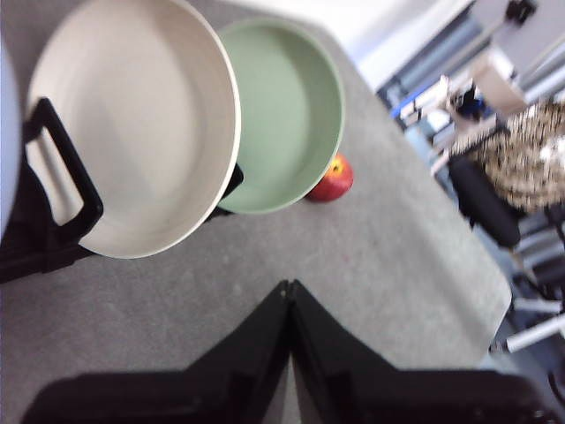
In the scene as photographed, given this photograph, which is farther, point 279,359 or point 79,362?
point 79,362

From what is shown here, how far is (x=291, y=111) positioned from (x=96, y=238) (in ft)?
0.726

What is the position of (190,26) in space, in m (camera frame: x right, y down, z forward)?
(-0.070, -0.132, 0.286)

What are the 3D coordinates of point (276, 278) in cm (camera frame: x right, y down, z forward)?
(-1.4, 7.6, 46.2)

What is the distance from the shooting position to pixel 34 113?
31.5 cm

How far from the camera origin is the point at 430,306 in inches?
24.88

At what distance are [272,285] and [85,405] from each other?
40.4 centimetres

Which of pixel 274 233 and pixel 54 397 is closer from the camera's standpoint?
pixel 54 397

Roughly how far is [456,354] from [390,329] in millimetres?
145

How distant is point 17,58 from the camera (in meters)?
0.412

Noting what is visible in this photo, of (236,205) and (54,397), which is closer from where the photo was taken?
(54,397)

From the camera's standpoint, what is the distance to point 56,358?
29.4cm

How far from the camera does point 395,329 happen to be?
21.52 inches

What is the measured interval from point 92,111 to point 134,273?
14.5cm

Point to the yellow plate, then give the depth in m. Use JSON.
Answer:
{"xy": [132, 133], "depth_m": 0.334}

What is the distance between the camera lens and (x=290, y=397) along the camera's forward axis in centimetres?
38.3

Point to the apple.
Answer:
(331, 178)

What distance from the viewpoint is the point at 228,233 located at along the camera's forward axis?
455 millimetres

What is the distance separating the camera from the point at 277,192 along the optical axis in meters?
0.415
